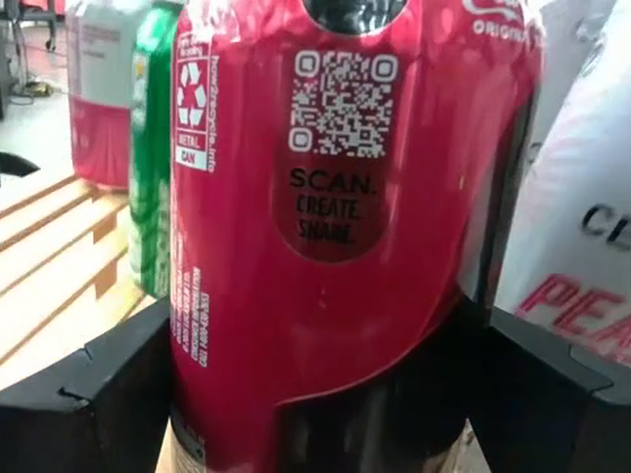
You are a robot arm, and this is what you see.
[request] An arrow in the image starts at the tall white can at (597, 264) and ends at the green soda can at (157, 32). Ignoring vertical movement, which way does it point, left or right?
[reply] left
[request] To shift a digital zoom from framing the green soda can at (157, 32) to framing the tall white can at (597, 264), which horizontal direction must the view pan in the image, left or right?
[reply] right
